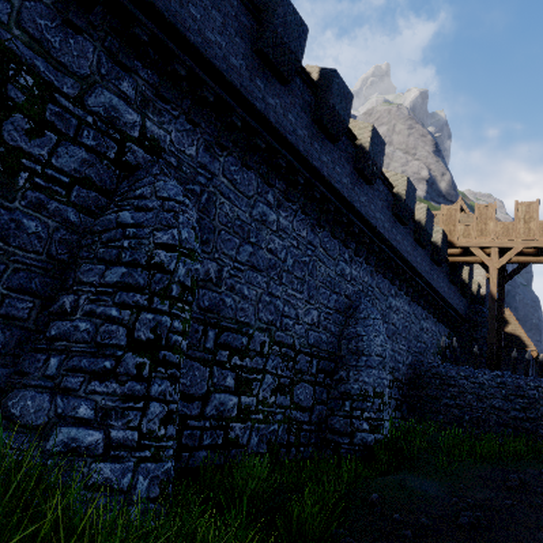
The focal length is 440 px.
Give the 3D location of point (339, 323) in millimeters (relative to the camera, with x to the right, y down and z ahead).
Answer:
(2488, 1833, 15665)

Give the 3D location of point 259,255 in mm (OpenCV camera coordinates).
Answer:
(-300, -465, 11847)

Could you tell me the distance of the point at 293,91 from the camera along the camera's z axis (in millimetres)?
12071

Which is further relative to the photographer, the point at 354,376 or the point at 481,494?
the point at 354,376

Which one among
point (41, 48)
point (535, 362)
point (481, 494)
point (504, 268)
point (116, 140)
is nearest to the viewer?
point (41, 48)

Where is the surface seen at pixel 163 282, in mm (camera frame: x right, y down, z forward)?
(-1808, 167, 7608)

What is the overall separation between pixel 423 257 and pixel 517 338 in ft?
43.6

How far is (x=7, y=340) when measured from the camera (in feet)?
23.0

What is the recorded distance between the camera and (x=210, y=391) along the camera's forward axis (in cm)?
1052

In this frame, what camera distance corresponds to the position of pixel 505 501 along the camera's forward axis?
1015cm

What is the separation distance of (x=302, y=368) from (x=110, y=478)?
26.0ft

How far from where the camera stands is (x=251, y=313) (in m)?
11.6

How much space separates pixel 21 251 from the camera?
709 cm

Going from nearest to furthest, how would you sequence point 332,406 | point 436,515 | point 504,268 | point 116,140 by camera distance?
1. point 116,140
2. point 436,515
3. point 332,406
4. point 504,268

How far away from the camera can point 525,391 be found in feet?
62.6

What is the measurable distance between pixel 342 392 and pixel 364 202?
689 centimetres

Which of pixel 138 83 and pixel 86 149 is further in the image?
pixel 138 83

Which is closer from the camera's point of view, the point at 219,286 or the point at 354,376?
the point at 219,286

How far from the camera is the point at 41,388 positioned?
6789mm

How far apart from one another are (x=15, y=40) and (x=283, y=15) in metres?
6.46

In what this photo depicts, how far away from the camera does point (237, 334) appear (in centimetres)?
1123

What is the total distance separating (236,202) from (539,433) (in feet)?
54.8

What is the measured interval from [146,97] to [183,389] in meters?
6.20
